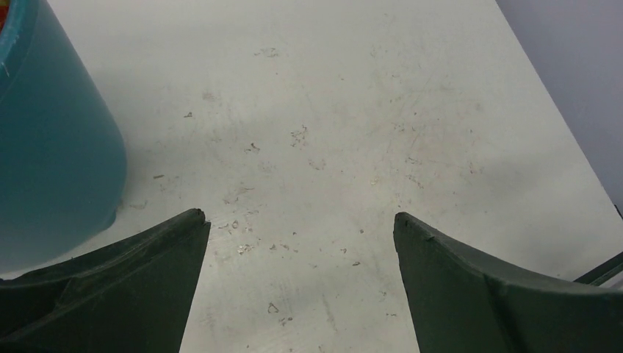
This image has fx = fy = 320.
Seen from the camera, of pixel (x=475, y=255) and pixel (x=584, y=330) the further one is pixel (x=475, y=255).
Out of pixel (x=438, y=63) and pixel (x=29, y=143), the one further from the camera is pixel (x=438, y=63).
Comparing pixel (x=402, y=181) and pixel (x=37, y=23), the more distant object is pixel (x=402, y=181).
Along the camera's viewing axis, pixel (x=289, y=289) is 0.394 meters out.
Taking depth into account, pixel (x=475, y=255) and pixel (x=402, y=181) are 0.395 meters apart.
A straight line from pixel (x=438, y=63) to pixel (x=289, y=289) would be 0.458 meters long.
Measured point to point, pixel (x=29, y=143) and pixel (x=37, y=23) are 0.063 meters apart.
